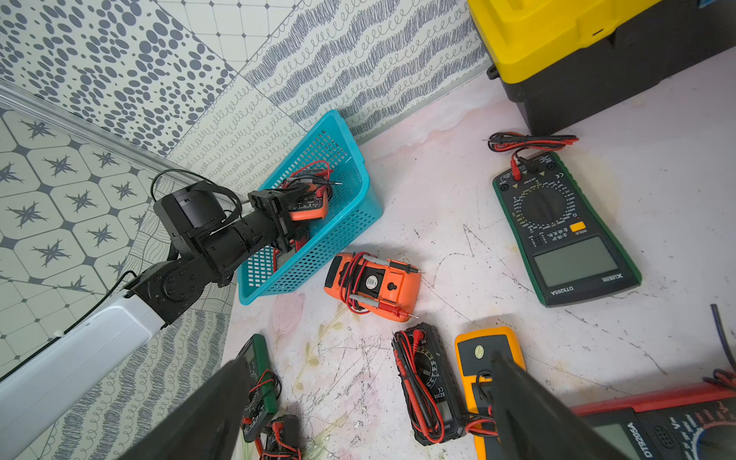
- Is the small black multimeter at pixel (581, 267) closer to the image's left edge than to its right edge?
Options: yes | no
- no
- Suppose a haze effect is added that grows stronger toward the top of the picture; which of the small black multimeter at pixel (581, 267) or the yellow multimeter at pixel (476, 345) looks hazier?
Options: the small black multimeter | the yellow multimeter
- the small black multimeter
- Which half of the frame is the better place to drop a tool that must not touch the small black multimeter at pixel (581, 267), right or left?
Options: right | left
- left
